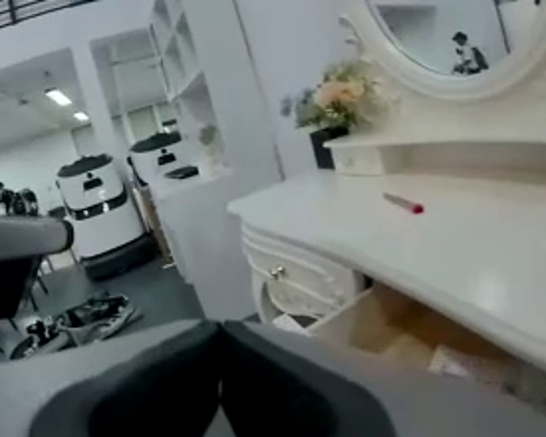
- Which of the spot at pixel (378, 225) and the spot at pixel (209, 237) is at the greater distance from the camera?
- The spot at pixel (209, 237).
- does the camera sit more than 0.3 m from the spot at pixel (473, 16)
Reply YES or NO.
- YES.
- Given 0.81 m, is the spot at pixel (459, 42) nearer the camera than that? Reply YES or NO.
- YES.
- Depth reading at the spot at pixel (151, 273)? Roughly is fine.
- 2.5 m.
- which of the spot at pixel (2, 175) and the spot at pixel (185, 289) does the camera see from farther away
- The spot at pixel (2, 175).
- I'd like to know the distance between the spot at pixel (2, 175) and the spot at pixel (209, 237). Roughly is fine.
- 4.3 m.
